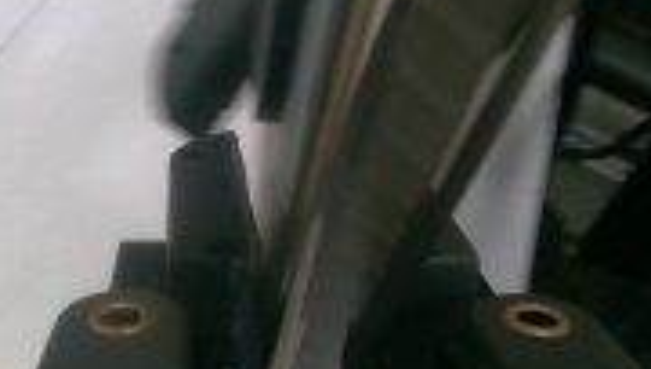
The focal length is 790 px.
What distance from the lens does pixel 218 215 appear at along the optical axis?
97 millimetres

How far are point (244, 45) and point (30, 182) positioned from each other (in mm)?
121

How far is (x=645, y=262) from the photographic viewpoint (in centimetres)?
46.9

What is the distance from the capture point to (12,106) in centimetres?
24.9

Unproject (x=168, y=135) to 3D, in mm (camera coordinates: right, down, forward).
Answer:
(-54, -16, 267)

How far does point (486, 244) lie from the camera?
297 millimetres

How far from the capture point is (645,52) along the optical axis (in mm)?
774

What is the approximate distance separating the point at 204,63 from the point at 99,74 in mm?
145

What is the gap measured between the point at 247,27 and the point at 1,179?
0.415ft

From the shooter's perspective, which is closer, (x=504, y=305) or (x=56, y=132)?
(x=504, y=305)

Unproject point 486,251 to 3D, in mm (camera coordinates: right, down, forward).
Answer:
(58, 25, 295)

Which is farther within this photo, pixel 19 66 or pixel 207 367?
pixel 19 66

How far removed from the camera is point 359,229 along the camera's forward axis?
7.1cm

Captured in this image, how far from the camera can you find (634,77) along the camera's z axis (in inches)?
30.13

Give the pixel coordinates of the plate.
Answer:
[370,200]

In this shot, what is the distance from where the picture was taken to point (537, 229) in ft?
1.045

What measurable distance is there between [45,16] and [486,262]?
181mm
